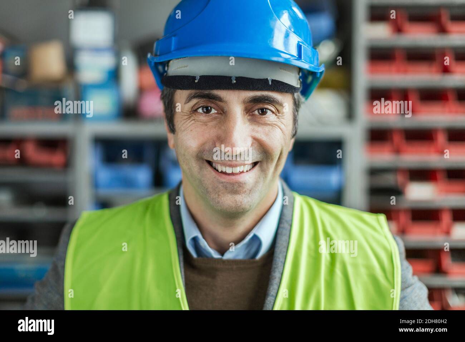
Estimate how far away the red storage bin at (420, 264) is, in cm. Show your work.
Opposite edges: (406, 257), (438, 257)
Actual size: about 21.4 cm
Size in pixels = 438 - 406 = 32 px
Focal length: about 390 px
Distance = focal length * actual size / size in pixels = 390 * 21.4 / 32 = 260.8 cm
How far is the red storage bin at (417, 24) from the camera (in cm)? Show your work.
Opposite edges: (394, 20), (439, 26)
Actual size: about 29.6 cm
Size in pixels = sqrt((439 - 394)^2 + (26 - 20)^2) = 45 px
Distance = focal length * actual size / size in pixels = 390 * 29.6 / 45 = 256.5 cm
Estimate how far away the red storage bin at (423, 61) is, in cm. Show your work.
Opposite edges: (401, 63), (442, 62)
Actual size: about 26.9 cm
Size in pixels = sqrt((442 - 401)^2 + (63 - 62)^2) = 41 px
Distance = focal length * actual size / size in pixels = 390 * 26.9 / 41 = 255.9 cm
